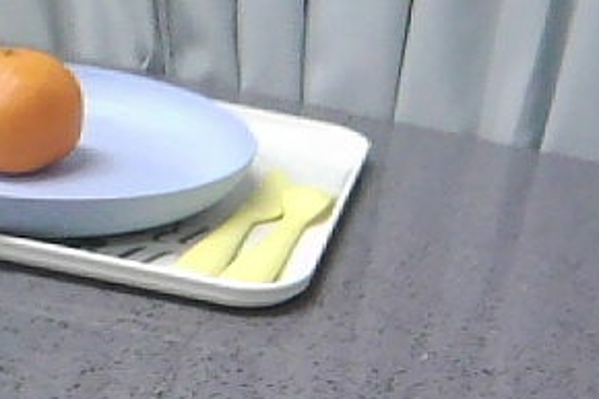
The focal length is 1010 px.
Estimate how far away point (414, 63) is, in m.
0.742
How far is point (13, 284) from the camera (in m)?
0.434
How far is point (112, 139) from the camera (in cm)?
59.3
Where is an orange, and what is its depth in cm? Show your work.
Location: (3, 102)
Edge pixels: (5, 48), (5, 172)
Size in pixels = 172 − 48 = 124 px
Actual size ≈ 6.1 cm
Distance from the camera = focal length × actual size ÷ size in pixels = 1010 × 6.1 ÷ 124 = 49.7 cm
